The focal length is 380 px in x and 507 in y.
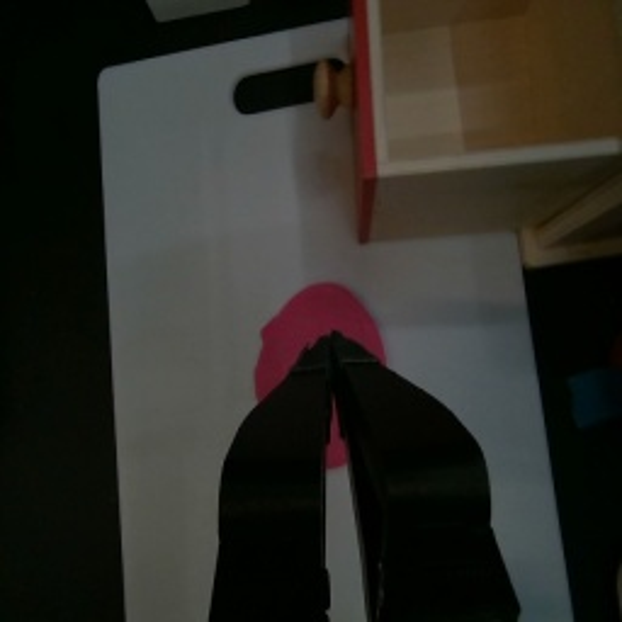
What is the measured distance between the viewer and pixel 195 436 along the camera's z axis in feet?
0.820

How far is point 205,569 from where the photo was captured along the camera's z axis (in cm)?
24.3

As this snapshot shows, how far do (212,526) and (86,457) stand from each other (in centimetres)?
9.8

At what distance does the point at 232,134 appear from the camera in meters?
0.267

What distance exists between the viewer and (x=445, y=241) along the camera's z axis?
0.245 meters

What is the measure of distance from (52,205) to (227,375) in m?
0.169

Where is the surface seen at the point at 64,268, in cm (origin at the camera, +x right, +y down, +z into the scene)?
(-18.0, -2.4, 27.7)

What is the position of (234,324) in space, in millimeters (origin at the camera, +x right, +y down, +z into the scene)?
(-49, 6, 254)

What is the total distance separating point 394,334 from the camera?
0.243m

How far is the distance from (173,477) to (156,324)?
3.05 inches

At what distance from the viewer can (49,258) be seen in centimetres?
27.9

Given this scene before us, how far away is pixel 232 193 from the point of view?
263mm

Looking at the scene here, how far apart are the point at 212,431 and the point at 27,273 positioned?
0.169 meters

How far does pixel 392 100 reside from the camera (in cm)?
25.4

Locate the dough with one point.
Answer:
(307, 336)
